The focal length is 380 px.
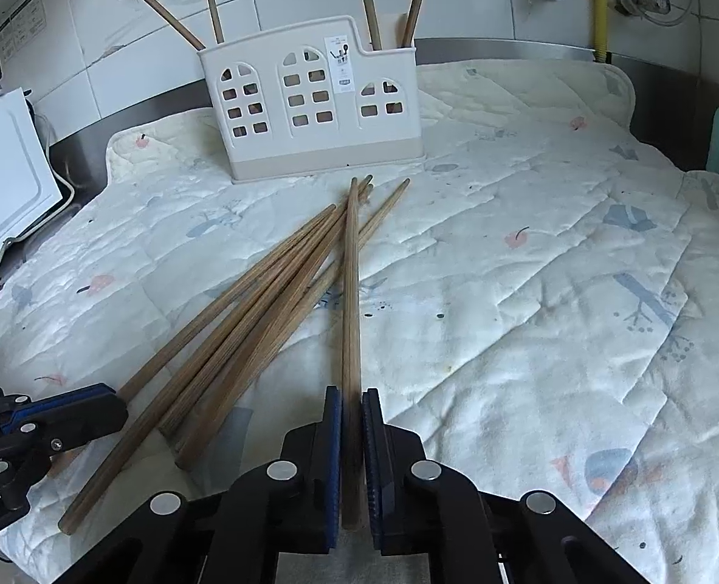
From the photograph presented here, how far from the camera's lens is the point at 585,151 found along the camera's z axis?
0.321m

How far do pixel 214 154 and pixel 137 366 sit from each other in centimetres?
39.0

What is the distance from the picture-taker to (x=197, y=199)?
0.338 m

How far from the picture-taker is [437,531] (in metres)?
0.064

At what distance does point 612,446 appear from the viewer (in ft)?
0.328

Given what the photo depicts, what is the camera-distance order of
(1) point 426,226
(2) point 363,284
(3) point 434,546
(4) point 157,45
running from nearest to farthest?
1. (3) point 434,546
2. (2) point 363,284
3. (1) point 426,226
4. (4) point 157,45

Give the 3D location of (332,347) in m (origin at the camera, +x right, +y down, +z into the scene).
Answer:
(-0.012, 0.024, 0.160)

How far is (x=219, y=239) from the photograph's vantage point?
0.843 ft

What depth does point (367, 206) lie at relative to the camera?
0.860ft

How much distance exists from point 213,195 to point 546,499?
0.354 meters

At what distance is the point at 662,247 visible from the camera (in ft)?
0.589

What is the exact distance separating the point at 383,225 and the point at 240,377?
0.442 feet

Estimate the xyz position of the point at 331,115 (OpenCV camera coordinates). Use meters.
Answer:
(-0.024, -0.157, 0.305)

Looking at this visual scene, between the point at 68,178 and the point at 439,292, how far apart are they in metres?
0.756

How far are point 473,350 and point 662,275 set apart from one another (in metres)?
0.131

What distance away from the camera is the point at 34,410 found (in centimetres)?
10.3

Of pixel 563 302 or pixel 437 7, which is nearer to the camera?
pixel 563 302

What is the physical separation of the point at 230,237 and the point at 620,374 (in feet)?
0.823

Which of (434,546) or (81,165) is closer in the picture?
(434,546)

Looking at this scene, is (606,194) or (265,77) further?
(265,77)

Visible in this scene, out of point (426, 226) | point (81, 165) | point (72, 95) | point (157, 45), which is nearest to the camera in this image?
point (426, 226)

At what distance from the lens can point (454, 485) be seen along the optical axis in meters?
0.073

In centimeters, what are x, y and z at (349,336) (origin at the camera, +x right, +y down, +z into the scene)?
(-0.4, 1.8, 15.3)
